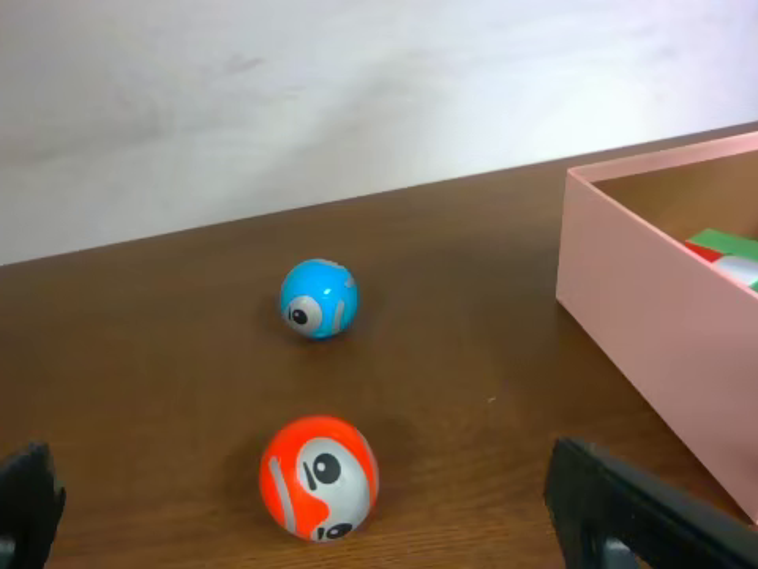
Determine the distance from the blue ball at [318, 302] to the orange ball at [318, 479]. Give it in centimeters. approximately 15.8 centimeters
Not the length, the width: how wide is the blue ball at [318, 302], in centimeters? approximately 5.7 centimeters
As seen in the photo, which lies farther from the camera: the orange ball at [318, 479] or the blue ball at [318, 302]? the blue ball
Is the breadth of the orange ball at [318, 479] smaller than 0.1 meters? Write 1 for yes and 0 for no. 1
